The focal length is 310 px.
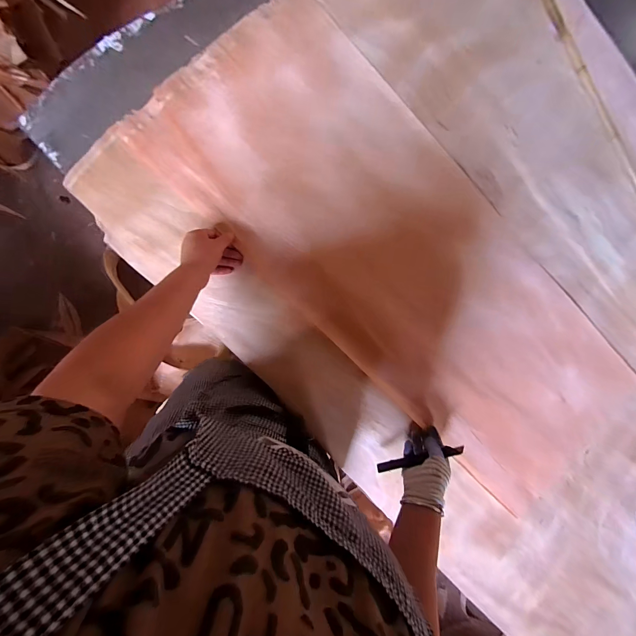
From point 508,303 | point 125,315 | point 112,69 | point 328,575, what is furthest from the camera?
point 508,303

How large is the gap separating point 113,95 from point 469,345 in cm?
79.7

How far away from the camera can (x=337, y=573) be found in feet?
0.689

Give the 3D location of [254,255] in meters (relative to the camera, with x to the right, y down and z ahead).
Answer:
(-0.114, -0.111, 0.555)

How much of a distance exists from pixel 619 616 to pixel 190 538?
106.2 cm

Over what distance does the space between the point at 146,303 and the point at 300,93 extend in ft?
1.499

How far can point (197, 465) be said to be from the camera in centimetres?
22.3

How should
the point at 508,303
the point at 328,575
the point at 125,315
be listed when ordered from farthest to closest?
the point at 508,303 → the point at 125,315 → the point at 328,575

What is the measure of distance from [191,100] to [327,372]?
0.534 meters

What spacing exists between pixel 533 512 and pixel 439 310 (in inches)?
19.04

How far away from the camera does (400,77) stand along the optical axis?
0.601 meters

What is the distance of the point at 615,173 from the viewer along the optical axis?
68.3 cm

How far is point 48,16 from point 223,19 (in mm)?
810

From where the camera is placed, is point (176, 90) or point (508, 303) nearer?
point (176, 90)

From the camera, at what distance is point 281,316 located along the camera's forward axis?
0.575 metres

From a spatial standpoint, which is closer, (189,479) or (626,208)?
(189,479)

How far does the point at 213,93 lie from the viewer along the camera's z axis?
1.749 ft

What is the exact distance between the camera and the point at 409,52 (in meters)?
0.599

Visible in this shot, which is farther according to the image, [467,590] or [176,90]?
[467,590]

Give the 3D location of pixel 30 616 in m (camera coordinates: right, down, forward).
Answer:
(-0.105, 0.109, 0.113)

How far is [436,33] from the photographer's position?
603mm

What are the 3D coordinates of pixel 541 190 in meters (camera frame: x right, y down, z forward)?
(0.470, -0.269, 0.651)

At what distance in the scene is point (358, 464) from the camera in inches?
24.60
